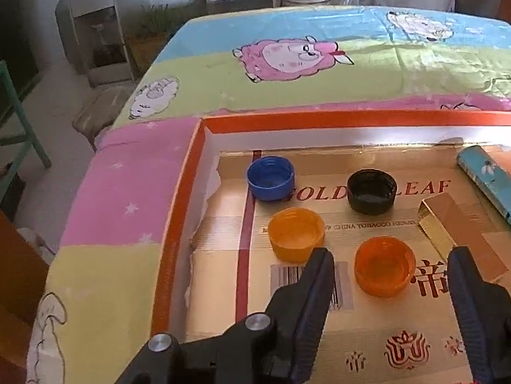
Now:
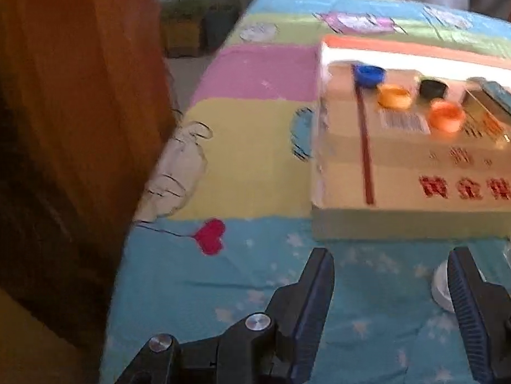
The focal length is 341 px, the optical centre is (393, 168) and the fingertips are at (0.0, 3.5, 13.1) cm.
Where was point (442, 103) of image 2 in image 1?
[380, 231]
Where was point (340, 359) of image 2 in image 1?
out of view
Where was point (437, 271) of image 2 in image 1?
out of view
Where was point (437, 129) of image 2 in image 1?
[367, 293]
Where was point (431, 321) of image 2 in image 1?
out of view
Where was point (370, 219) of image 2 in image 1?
out of view
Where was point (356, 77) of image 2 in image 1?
[250, 187]
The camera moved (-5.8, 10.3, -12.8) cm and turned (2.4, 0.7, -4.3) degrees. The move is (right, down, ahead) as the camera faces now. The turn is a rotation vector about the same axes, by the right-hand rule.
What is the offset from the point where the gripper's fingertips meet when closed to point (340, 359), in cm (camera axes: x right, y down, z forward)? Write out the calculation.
Same point in image 1: out of view, so can't triangulate
Depth ≈ 14.6 cm
Right of the camera ≈ -2.6 cm
Down from the camera ≈ 9.3 cm
From the fingertips = (right, down, depth) − fingertips = (-2.6, 9.3, 14.6) − (0.0, 3.5, 13.1) = (-2.6, 5.8, 1.5) cm
Between the fingers? no
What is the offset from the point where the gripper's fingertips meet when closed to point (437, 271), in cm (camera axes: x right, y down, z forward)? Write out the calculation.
Same point in image 1: out of view, so can't triangulate
Depth ≈ 18.4 cm
Right of the camera ≈ 2.5 cm
Down from the camera ≈ 5.7 cm
From the fingertips = (right, down, depth) − fingertips = (2.5, 5.7, 18.4) − (0.0, 3.5, 13.1) = (2.5, 2.2, 5.3) cm
Between the fingers? no
